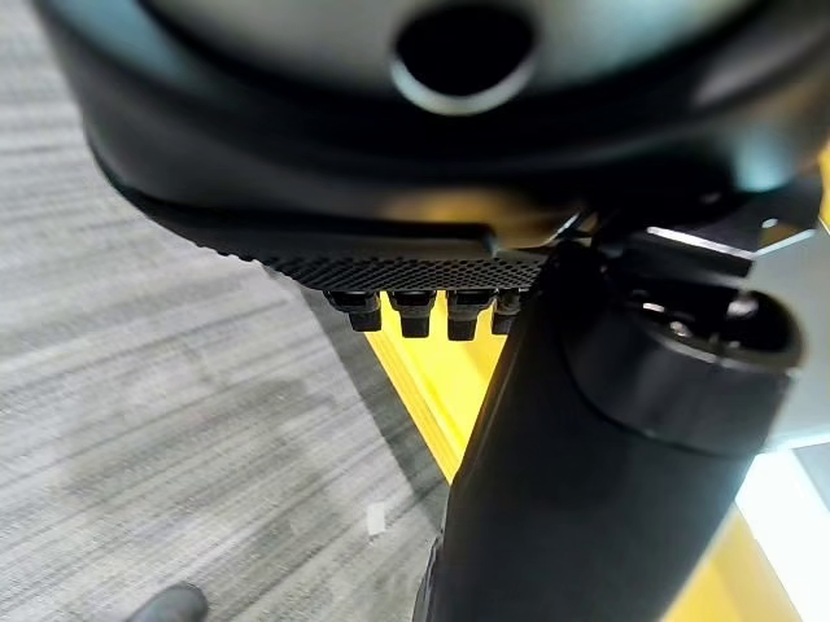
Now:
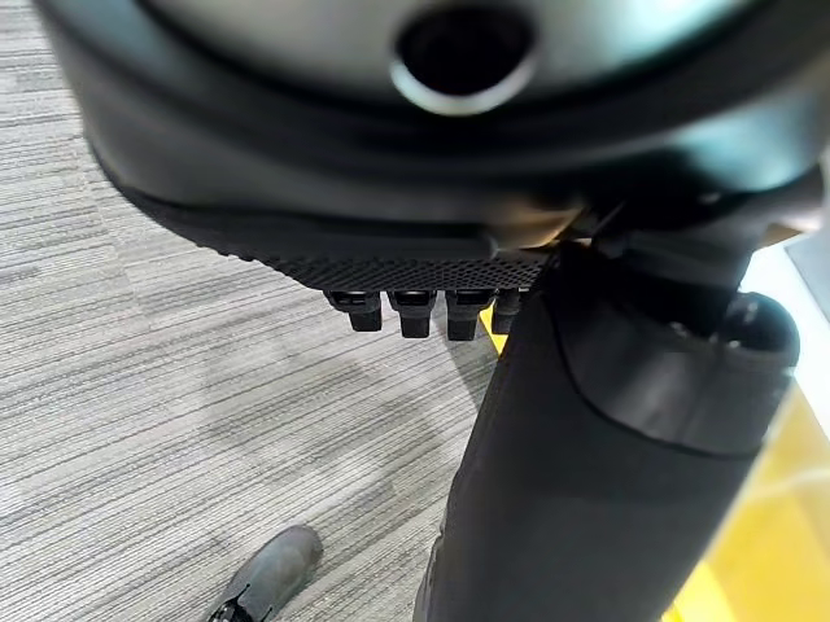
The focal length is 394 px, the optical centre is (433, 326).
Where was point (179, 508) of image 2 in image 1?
[26, 582]
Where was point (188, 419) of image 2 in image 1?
[36, 478]
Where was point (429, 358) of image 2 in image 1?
[329, 384]
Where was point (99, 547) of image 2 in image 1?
out of view
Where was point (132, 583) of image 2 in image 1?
out of view
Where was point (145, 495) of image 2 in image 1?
out of view
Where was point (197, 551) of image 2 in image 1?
out of view
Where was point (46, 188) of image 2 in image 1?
out of view
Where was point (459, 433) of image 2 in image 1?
[363, 460]
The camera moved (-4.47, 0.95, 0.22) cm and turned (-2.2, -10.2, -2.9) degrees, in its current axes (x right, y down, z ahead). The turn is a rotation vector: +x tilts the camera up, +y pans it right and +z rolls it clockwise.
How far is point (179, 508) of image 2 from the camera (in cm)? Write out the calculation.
Same point in image 1: (26, 582)
Lens distortion: too large to triangulate
Depth ≈ 43.6 cm
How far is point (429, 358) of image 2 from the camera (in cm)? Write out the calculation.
Same point in image 1: (329, 384)
Lens distortion: small
Without the rotation = (329, 384) rotated by (2.2, 10.2, 2.9) degrees = (399, 364)
Parallax in x = 399 − 429 = -30 px
Pixels from centre = 399 − 433 = -34 px
Depth = (focal length × move right − pixels from centre × move ahead) / parallax = (394 × (-4.47) − (-34) × 0.22) / (-30) = (-1761.18 − (-7.48)) / (-30) = -1753.7 / (-30) = 58.5 cm
